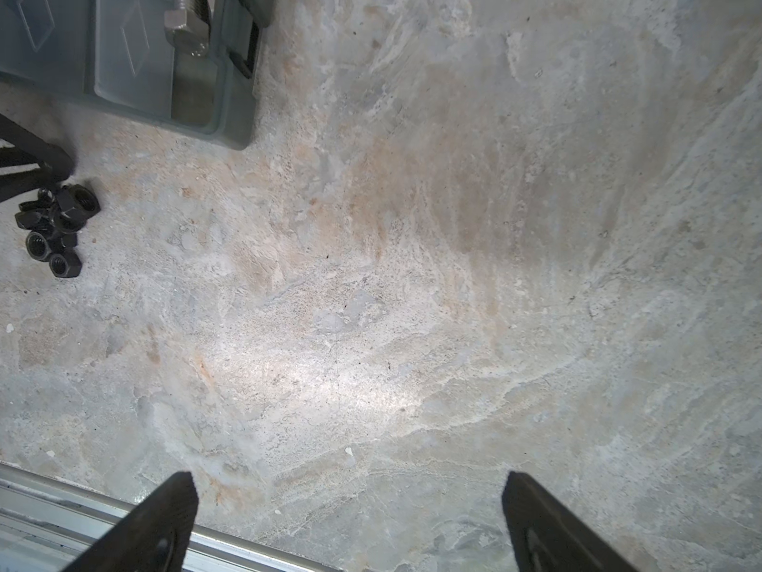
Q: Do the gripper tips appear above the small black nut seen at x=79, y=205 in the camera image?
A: No
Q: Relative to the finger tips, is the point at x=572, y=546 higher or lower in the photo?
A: Lower
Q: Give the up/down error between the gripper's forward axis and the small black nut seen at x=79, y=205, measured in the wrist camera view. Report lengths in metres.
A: Up: 0.046 m
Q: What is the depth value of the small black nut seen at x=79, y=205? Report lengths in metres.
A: 0.230 m
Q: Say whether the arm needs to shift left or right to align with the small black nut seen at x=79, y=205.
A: Left
